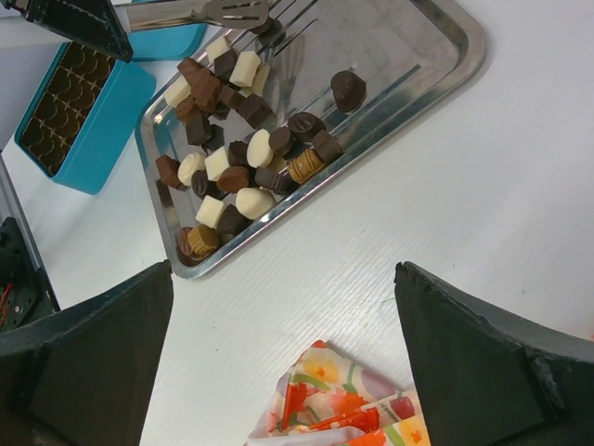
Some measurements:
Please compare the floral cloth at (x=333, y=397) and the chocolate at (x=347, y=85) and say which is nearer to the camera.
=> the floral cloth
